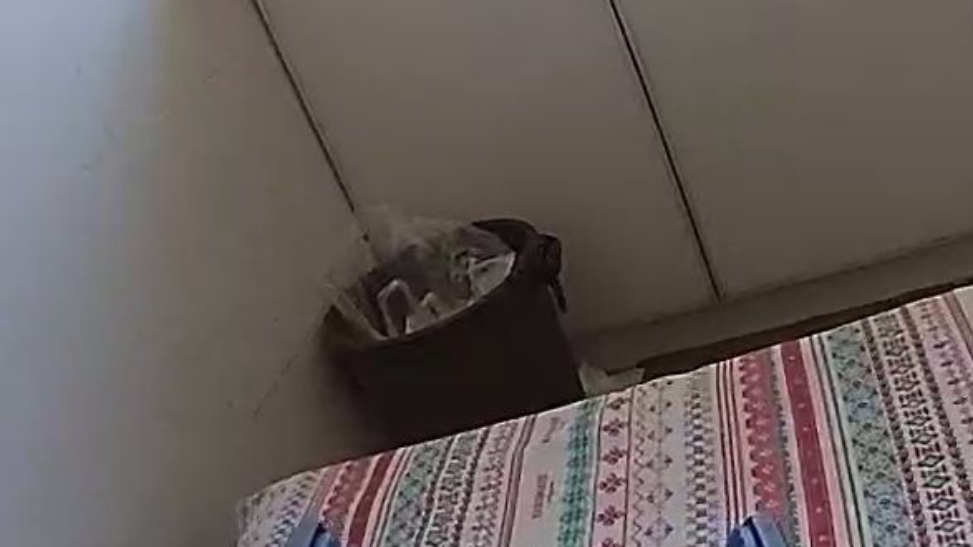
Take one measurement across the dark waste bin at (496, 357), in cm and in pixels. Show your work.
Physical size ~ 25.4 cm
Edges: (336, 361), (564, 302)
Size in pixels = sqrt((564 - 336)**2 + (361 - 302)**2) = 236 px
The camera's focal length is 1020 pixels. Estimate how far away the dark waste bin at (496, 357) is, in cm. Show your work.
Depth = focal length * physical size / size in pixels = 1020 * 25.4 / 236 = 109.8 cm
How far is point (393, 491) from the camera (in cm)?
71.8
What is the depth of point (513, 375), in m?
1.066
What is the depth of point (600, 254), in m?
1.253
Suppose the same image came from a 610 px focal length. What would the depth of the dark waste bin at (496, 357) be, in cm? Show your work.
Depth = focal length * physical size / size in pixels = 610 * 25.4 / 236 = 65.7 cm
